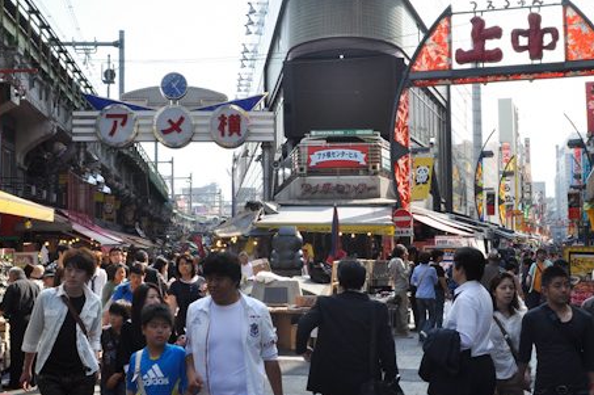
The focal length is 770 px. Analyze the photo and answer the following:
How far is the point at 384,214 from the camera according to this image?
94.7ft

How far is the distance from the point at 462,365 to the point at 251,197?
64.4 m

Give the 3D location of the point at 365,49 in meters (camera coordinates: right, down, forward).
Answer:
(3.70, -8.00, 41.58)

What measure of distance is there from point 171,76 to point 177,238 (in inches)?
2029

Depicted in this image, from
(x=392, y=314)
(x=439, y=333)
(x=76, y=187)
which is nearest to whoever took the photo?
(x=439, y=333)

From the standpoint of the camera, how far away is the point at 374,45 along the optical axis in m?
41.7

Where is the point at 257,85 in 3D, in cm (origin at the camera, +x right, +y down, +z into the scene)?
(-346, -989, 6877)

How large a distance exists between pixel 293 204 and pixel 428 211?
6804 millimetres

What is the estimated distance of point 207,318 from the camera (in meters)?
4.62

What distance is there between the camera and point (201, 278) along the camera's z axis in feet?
33.1

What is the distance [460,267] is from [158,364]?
7.59ft

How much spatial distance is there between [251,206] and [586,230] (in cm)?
2512

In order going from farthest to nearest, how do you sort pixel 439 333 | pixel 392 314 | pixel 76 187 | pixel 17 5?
1. pixel 76 187
2. pixel 17 5
3. pixel 392 314
4. pixel 439 333

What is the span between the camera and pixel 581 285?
481 inches

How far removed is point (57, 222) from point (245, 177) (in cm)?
5618

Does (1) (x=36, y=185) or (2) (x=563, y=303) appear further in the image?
(1) (x=36, y=185)

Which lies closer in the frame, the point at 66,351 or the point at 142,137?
the point at 66,351

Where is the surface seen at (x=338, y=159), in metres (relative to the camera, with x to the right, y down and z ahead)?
(2.08, -1.88, 38.04)

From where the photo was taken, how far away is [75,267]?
19.3 ft

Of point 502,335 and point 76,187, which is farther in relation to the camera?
point 76,187

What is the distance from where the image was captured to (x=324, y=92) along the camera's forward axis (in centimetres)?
4206

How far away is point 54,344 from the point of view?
5752mm

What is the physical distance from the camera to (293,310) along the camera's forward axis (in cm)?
1346
